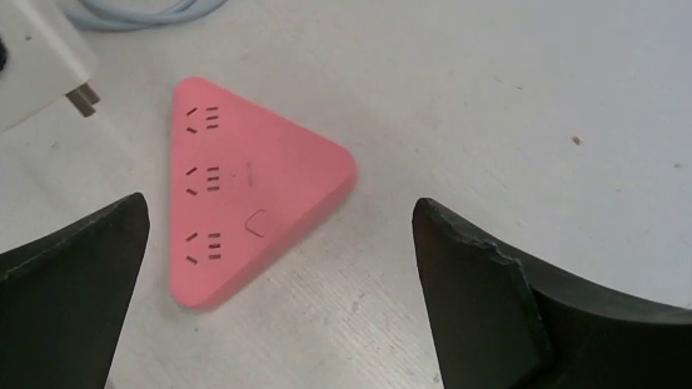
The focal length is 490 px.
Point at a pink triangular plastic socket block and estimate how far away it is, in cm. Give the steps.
Location: (258, 179)
Edge pixels: (170, 192), (345, 196)
Size in the image = sqrt((345 - 170)^2 + (196 - 192)^2) = 175 px
Physical size: about 10.9 cm
Depth = focal length * physical size / size in the image = 490 * 10.9 / 175 = 30.5 cm
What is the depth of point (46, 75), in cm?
20.4
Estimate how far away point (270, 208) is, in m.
0.292
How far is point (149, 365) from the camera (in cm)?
29.7
